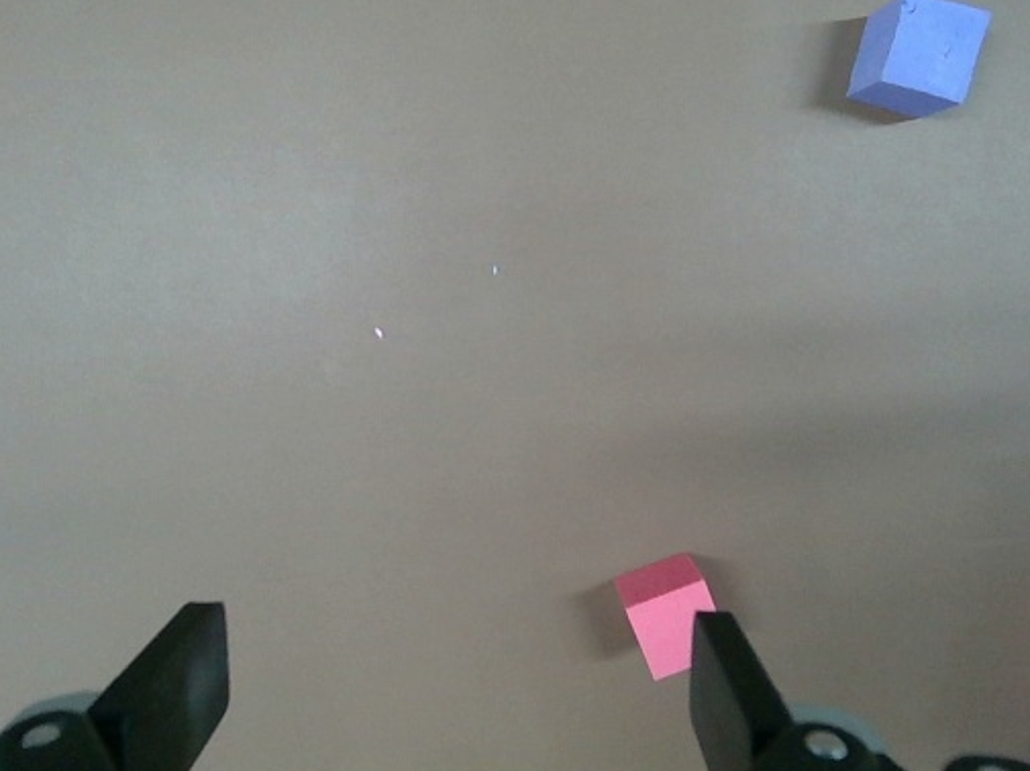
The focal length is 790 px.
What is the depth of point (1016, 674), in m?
0.63
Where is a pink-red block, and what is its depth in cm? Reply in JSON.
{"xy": [665, 612], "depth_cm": 56.5}
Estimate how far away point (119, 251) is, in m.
0.59
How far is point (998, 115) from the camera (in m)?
0.59
